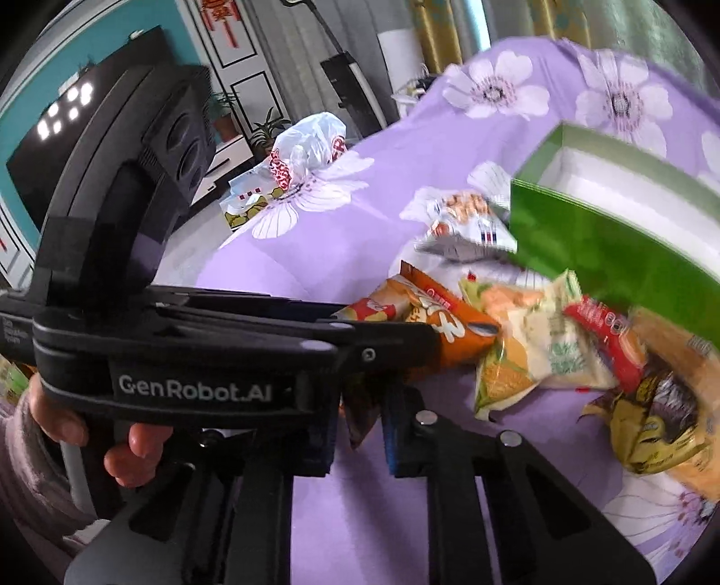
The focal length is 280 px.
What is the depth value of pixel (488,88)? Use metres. 0.435 m
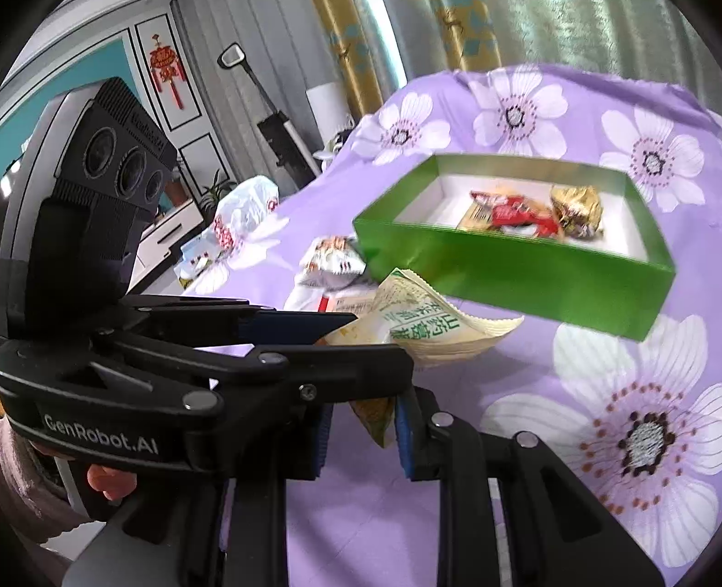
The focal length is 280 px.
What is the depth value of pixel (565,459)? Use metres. 0.107 m
